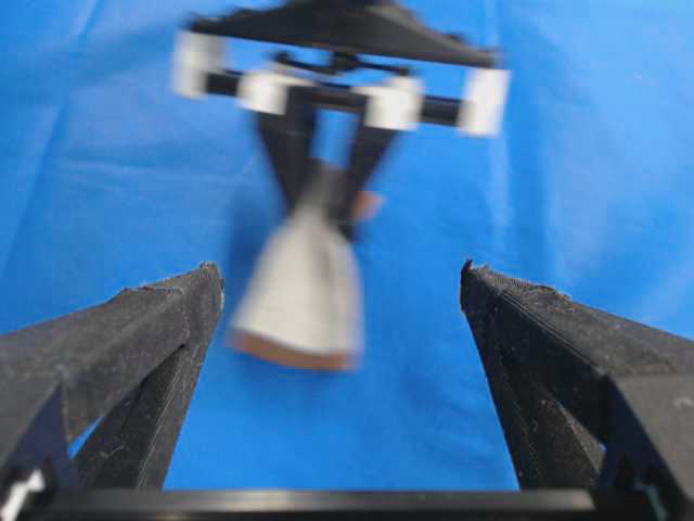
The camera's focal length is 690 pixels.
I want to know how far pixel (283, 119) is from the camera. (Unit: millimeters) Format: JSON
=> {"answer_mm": 270}
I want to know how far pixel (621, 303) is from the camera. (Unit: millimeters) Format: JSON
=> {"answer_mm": 347}
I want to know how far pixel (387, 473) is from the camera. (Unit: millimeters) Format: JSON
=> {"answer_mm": 299}
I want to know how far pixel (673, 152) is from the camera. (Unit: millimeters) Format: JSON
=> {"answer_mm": 403}
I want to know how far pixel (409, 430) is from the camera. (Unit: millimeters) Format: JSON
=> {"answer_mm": 310}
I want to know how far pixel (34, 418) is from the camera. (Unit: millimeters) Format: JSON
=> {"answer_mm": 90}
